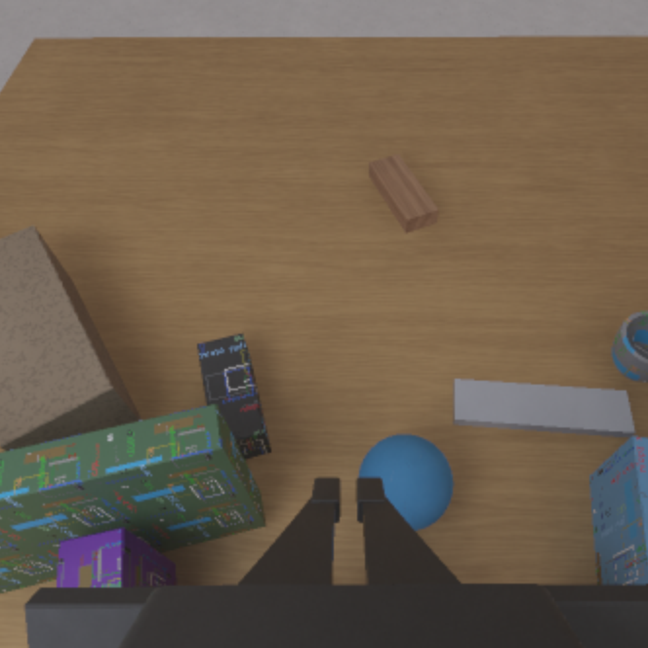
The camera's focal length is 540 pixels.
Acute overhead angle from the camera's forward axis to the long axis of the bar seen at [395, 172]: 17 deg
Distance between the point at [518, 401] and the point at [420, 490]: 117 mm
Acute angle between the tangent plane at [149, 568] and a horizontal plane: 90 deg
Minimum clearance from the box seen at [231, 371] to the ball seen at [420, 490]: 63 mm
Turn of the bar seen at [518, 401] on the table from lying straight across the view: 6 deg
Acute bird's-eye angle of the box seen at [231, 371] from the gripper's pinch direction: 74 deg
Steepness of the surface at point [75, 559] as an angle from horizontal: 0 deg
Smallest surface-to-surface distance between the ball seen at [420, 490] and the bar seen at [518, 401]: 38 mm
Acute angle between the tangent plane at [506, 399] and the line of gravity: 90 deg
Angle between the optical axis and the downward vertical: 35 deg
